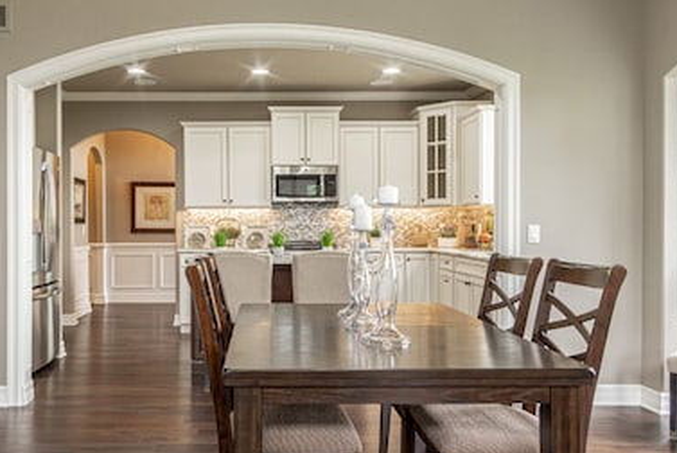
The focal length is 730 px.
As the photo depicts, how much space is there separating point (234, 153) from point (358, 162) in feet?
4.92

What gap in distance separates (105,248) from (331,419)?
30.9 ft

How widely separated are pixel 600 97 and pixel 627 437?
7.36ft

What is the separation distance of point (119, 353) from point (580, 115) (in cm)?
449

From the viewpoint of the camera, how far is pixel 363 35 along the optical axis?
16.3ft

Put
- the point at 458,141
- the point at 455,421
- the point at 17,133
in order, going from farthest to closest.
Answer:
1. the point at 458,141
2. the point at 17,133
3. the point at 455,421

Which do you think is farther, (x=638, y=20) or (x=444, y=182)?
(x=444, y=182)

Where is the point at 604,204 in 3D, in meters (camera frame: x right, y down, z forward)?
(1.78, -0.15, 5.18)

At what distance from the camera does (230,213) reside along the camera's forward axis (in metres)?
9.04

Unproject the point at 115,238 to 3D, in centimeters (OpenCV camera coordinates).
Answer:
(-361, 19, 1148)

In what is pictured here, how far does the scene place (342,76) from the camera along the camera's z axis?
26.9 ft

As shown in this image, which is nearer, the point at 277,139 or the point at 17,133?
the point at 17,133

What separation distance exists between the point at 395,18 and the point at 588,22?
1.30 meters

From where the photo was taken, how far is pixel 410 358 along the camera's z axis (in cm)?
231

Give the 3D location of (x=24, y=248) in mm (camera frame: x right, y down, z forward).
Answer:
(-2151, 151, 4774)

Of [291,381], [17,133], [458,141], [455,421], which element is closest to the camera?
[291,381]

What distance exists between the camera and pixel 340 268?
5.58 metres

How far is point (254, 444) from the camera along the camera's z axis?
2.12m

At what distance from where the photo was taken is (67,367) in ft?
19.7

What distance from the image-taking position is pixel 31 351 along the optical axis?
5.19 meters

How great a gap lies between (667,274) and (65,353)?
510 cm

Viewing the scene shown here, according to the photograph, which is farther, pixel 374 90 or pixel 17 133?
pixel 374 90

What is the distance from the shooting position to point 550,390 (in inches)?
86.8
